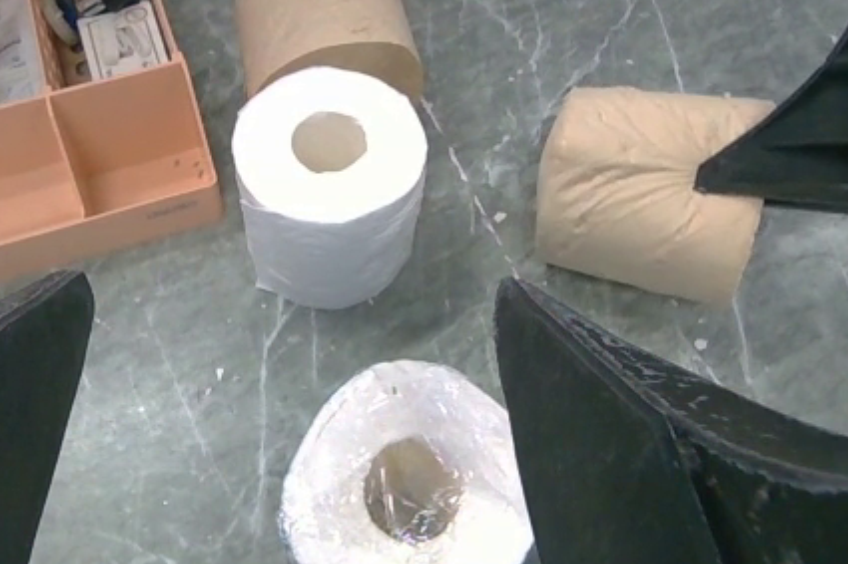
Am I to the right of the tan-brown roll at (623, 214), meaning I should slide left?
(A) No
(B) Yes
(A)
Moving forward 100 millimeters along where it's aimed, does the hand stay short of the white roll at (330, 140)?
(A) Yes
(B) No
(A)
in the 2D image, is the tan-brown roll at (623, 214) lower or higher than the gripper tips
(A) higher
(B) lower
(A)
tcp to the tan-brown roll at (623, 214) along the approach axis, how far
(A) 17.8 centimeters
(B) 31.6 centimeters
(A)
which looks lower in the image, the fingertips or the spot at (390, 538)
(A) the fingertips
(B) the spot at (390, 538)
(B)
